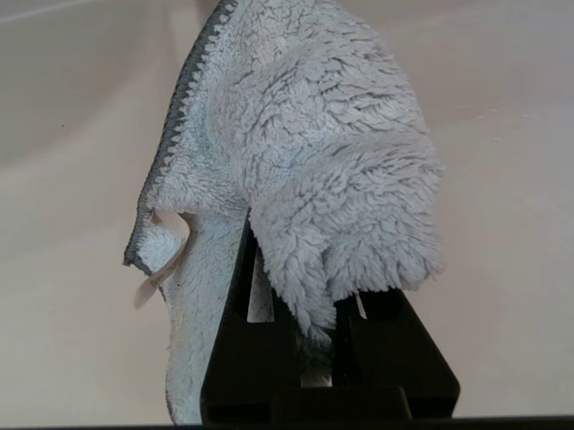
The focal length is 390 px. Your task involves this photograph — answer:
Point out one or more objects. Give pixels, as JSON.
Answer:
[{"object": "towel", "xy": [307, 178]}]

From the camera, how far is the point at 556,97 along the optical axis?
9.18 inches

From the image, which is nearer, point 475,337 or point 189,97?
point 189,97

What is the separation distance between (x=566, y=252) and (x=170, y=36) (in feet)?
0.85

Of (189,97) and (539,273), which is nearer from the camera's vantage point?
(189,97)

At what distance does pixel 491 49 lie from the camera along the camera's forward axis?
23.9 centimetres

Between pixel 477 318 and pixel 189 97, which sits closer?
pixel 189 97

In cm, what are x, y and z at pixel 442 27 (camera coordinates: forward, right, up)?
(24.3, 9.7, 11.7)

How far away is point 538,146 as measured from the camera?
231mm

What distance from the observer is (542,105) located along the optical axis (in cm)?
23.3

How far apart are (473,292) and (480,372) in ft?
0.15

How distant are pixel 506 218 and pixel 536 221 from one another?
1.7cm

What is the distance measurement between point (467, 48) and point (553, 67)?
0.169ft

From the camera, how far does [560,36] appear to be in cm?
23.7

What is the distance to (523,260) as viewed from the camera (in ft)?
0.74

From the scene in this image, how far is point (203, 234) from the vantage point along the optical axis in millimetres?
125

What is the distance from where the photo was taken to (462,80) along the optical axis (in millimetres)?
238

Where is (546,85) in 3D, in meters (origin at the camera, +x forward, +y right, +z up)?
(0.234, 0.155, 0.078)
